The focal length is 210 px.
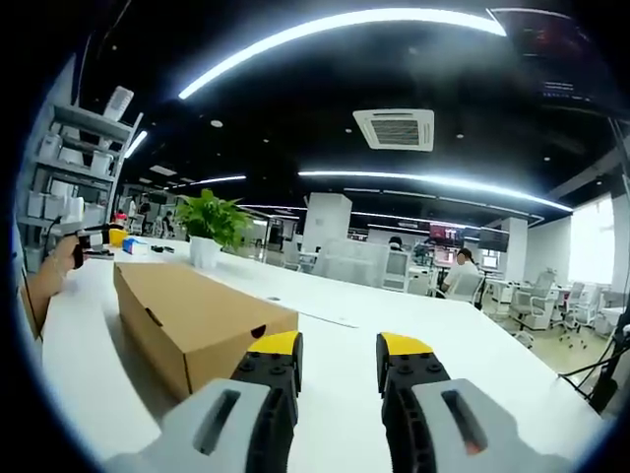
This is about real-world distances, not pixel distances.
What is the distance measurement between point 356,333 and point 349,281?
2.741 ft

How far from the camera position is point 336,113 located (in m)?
2.35

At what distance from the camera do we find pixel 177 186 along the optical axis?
14.966 feet

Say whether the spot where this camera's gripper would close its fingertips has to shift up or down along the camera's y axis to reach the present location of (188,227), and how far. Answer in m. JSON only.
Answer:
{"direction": "up", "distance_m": 0.110}

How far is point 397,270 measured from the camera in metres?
2.49

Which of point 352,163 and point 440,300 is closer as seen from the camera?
point 440,300

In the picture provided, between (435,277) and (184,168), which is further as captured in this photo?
(184,168)

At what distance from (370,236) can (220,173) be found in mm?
4205

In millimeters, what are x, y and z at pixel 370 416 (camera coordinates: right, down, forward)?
(44, 196, 165)

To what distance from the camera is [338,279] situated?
1.28 meters

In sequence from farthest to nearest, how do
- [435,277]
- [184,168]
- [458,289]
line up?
[184,168] → [435,277] → [458,289]

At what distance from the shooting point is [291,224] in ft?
17.09

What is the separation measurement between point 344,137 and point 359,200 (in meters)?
2.50

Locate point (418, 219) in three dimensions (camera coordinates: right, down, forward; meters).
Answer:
(2.225, -0.529, 4.932)

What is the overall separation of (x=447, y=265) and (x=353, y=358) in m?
3.04

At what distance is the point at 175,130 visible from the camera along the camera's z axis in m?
2.69

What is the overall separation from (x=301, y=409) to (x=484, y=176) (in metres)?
4.08

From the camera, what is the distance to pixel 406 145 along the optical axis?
2.53m

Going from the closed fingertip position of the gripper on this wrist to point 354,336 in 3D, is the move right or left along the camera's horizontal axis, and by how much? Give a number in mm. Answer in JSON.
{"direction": "right", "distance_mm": 39}

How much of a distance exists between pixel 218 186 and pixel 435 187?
559.5 cm

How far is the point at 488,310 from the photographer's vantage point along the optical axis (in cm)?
321.9

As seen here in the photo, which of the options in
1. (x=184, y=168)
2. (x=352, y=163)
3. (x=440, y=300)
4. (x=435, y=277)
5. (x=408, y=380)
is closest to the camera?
(x=408, y=380)

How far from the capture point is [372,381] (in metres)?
0.24

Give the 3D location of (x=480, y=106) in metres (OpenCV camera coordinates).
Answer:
(1.651, -1.470, 1.474)

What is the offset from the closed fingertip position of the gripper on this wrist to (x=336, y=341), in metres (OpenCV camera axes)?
(-0.002, 0.140, 0.239)

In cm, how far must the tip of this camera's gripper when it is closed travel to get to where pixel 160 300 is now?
19.4
